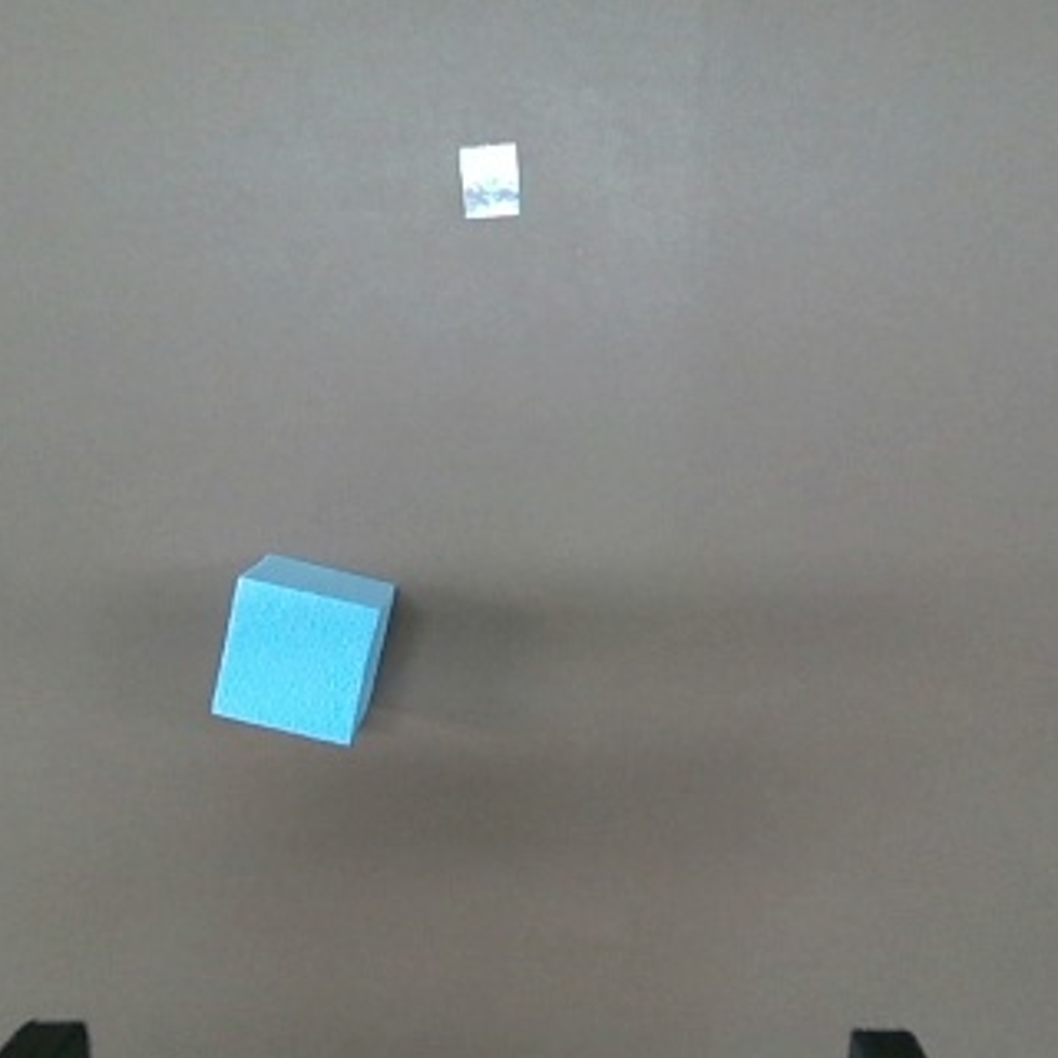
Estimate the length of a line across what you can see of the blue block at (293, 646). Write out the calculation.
Actual size: about 6.3 cm
Endpoints: (228, 630), (376, 667)
Apparent size = sqrt((376 - 228)^2 + (667 - 630)^2) = 153 px
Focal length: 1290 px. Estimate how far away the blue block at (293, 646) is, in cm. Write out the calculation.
Depth = focal length * actual size / apparent size = 1290 * 6.3 / 153 = 53.1 cm
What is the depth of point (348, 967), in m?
0.622
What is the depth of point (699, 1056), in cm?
63.3
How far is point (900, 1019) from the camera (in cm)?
63.1
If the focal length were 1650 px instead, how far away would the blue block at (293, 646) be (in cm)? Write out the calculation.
Depth = focal length * actual size / apparent size = 1650 * 6.3 / 153 = 67.9 cm
